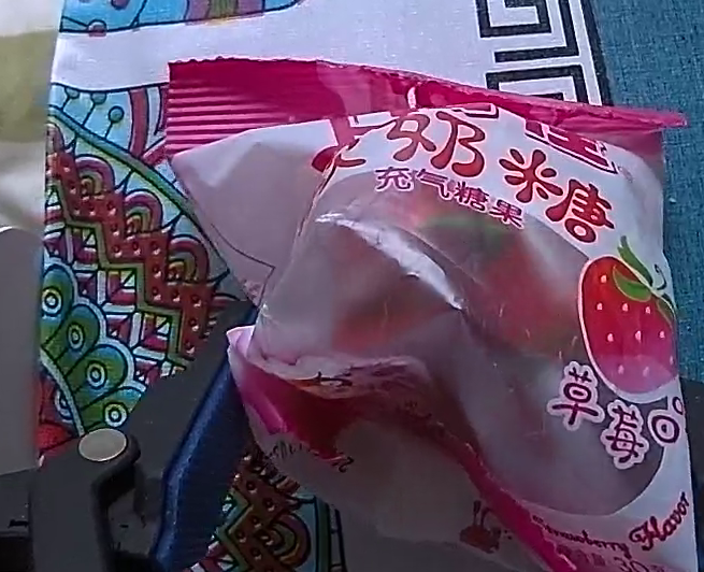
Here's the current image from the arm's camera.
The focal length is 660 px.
(1) At what distance from the camera does the spot at pixel (463, 252) appear (centimeters)? Leave out the unit.
Solution: 7.8
(2) Could you figure out which of the spot at pixel (599, 290) and the spot at pixel (681, 308) is farther away?
Solution: spot at pixel (681, 308)
(3) Could you check if the spot at pixel (485, 217) is closer to the camera than 10 cm?
Solution: yes
(4) Give me the range from the camera to the spot at pixel (619, 202). Answer in centimeters. Leave out the unit.
Solution: 8.4
(5) What depth does the camera see the spot at pixel (616, 152) at (centimeters)? Leave out the unit.
Solution: 9.3
(6) From the spot at pixel (485, 217), how far is the spot at pixel (616, 152) (centimeters)? Leave out the unit.
Solution: 2.9
